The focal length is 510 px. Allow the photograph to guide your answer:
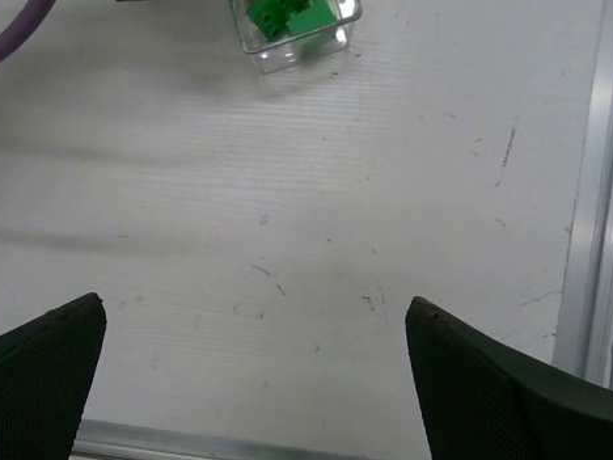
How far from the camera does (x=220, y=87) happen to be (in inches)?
15.87

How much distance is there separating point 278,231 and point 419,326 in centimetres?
27.6

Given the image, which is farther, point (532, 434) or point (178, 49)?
point (178, 49)

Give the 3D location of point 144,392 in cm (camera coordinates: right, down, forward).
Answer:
(-13.4, 13.4, 41.2)

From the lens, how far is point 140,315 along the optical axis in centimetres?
40.9

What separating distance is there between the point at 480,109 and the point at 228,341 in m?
0.266

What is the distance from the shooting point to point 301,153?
40.3 cm

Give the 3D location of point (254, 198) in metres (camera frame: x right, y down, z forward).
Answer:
(-0.041, -0.025, 0.405)

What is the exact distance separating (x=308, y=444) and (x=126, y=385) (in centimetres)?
15.7

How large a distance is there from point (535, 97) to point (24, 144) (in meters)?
0.404

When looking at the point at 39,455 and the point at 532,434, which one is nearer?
the point at 532,434

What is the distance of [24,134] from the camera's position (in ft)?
1.335

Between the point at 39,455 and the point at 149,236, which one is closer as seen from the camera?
the point at 39,455

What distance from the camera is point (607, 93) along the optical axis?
1.319 feet

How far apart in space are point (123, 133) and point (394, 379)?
29.2cm

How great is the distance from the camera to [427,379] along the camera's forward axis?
128 millimetres

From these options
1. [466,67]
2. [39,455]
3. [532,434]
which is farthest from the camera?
[466,67]

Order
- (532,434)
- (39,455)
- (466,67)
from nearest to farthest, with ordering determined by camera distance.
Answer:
1. (532,434)
2. (39,455)
3. (466,67)

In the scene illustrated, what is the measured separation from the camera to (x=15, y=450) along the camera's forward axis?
95 mm

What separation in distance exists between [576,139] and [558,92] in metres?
0.038

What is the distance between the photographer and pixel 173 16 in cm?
40.2

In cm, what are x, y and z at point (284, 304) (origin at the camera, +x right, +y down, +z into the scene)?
(-1.8, 5.9, 40.7)

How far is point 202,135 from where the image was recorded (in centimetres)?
40.4
